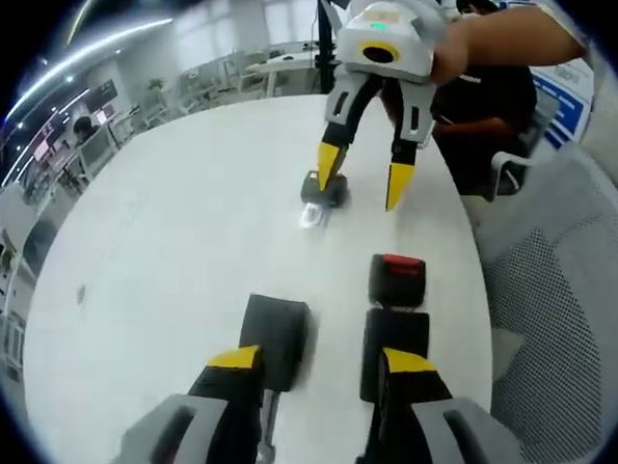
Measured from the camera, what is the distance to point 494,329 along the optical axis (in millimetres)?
160

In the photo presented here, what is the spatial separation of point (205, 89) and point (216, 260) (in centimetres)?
397.9

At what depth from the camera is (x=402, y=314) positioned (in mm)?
148

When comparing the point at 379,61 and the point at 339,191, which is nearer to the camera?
the point at 379,61

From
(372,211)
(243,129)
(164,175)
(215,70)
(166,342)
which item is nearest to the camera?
(166,342)

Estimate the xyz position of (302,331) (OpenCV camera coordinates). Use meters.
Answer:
(-0.005, 0.078, 0.159)

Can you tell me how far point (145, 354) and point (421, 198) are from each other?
0.389m

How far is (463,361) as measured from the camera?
0.137 metres

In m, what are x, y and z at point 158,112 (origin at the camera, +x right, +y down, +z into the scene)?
(-2.432, -1.949, 2.539)

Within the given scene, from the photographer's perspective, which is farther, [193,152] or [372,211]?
[193,152]

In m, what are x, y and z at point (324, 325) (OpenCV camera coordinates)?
(0.013, 0.081, 0.179)

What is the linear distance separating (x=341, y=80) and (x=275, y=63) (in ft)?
6.762

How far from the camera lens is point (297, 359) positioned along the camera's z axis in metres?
0.151

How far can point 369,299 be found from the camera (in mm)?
190

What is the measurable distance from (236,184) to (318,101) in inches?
16.40

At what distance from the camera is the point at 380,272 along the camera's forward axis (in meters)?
0.177

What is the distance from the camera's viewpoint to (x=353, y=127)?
0.658ft

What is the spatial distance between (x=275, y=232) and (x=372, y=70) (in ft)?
0.656

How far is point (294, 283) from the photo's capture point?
0.207 meters

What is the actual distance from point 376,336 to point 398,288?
0.047 meters

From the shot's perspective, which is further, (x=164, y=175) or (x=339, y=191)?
(x=164, y=175)

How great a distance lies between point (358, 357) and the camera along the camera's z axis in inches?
6.25

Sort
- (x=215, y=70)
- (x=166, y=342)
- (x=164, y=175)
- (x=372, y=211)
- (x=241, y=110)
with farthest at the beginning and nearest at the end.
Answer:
(x=215, y=70)
(x=241, y=110)
(x=164, y=175)
(x=372, y=211)
(x=166, y=342)
